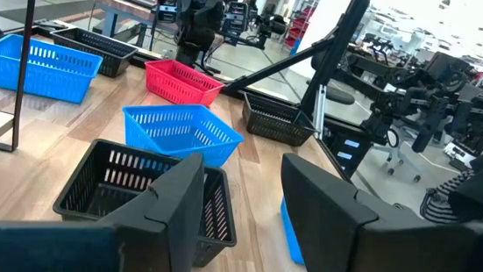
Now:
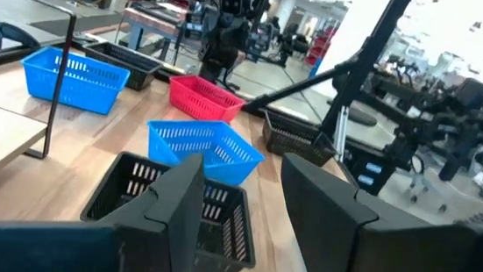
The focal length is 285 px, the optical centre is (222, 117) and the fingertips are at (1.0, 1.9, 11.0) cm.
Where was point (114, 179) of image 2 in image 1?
[89, 168]
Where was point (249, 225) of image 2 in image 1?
[230, 205]
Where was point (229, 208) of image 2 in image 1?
[209, 190]
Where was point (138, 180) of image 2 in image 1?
[115, 167]
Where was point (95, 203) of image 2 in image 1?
[68, 193]
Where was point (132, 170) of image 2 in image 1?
[109, 158]
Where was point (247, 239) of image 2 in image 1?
[228, 219]
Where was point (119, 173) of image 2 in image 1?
[94, 161]
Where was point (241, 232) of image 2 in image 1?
[222, 212]
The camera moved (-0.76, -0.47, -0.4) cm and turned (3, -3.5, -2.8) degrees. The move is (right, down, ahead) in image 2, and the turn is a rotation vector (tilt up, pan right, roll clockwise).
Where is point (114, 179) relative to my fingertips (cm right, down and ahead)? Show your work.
Match in image 1: (89, 168)
Lens distortion: small
With the camera's turn undone = (89, 168) rotated by (-3, 3.5, 2.8) degrees = (106, 176)
Disparity in x = 106 − 114 = -8 px, too small to triangulate
Depth ≈ 30.7 cm
Right of the camera = (x − centre x) × depth / focal length = (114 − 222) × 30.7 / 285 = -11.6 cm
Down from the camera = (y − centre y) × depth / focal length = (179 − 117) × 30.7 / 285 = 6.7 cm
From the fingertips = (right, down, depth) − fingertips = (-11.6, 6.7, 30.7) − (1.0, 1.9, 11.0) = (-12.6, 4.8, 19.7) cm
Between the fingers? no
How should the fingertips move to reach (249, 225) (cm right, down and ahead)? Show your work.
Match in image 1: (230, 205)
Lens distortion: small
With the camera's turn undone = (230, 205) rotated by (-3, 3.5, 2.8) degrees = (243, 223)
Disparity in x = 243 − 249 = -6 px, too small to triangulate
Depth ≈ 29.6 cm
Right of the camera = (x − centre x) × depth / focal length = (249 − 222) × 29.6 / 285 = 2.8 cm
Down from the camera = (y − centre y) × depth / focal length = (225 − 117) × 29.6 / 285 = 11.2 cm
From the fingertips = (right, down, depth) − fingertips = (2.8, 11.2, 29.6) − (1.0, 1.9, 11.0) = (1.8, 9.3, 18.6) cm
Between the fingers? no
